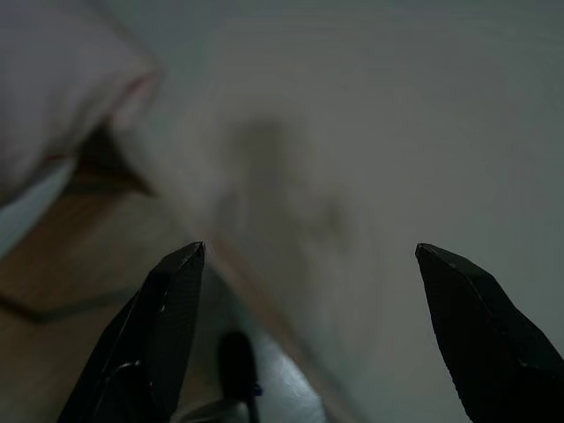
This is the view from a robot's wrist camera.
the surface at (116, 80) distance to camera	30.9 centimeters
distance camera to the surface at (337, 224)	29.6 centimeters
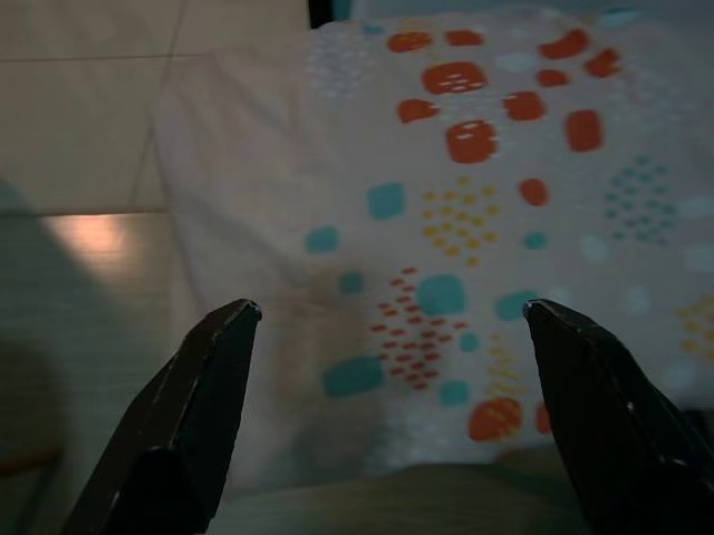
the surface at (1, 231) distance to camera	84.9 centimeters
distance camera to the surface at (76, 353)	84.3 centimeters
